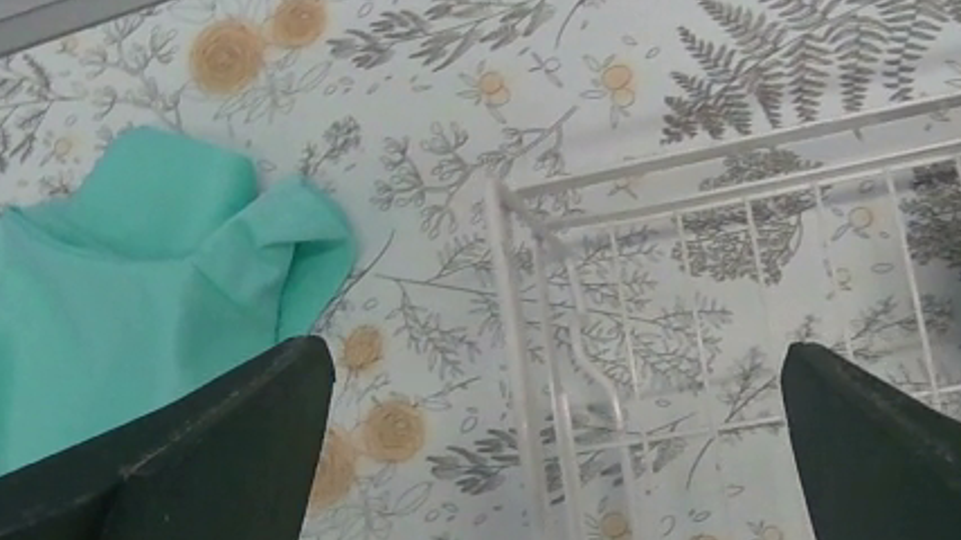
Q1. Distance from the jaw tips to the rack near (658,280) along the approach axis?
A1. 15.3 cm

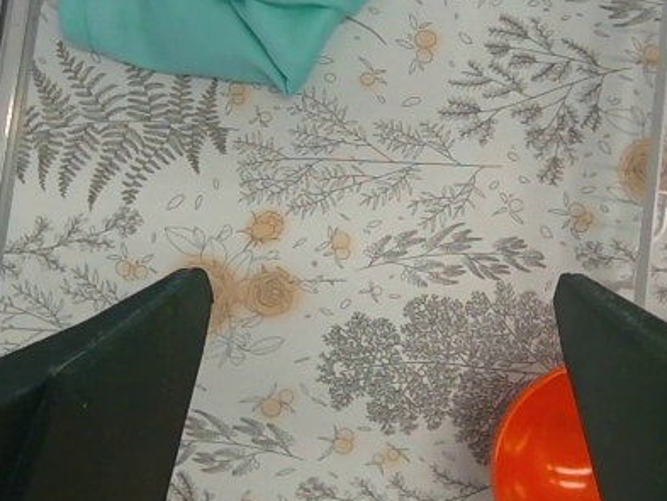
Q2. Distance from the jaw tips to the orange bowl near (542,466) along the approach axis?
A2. 4.2 cm

